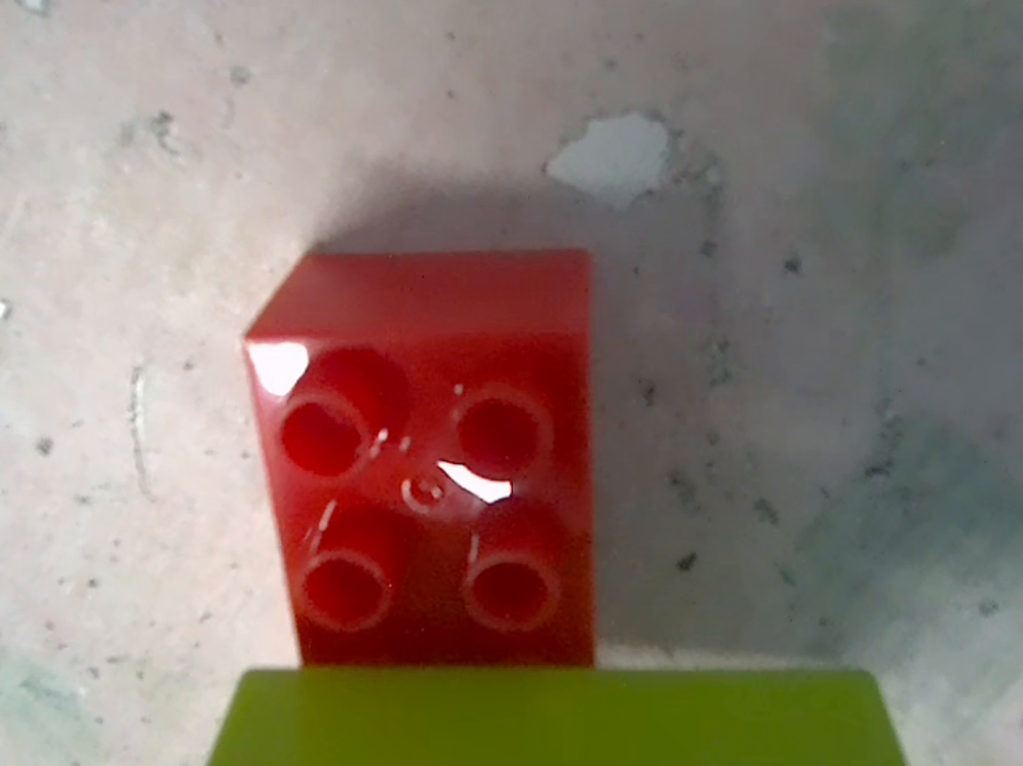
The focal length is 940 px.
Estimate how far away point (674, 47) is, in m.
0.094
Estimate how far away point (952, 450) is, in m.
0.108
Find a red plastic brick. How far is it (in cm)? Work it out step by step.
Location: (449, 569)
Edges: (264, 461), (589, 457)
Apparent size = √((589 − 264)² + (461 − 457)²) = 325 px
True size ≈ 2.8 cm
Distance from the camera = focal length × true size / apparent size = 940 × 2.8 / 325 = 8.1 cm
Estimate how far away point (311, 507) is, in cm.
8.3
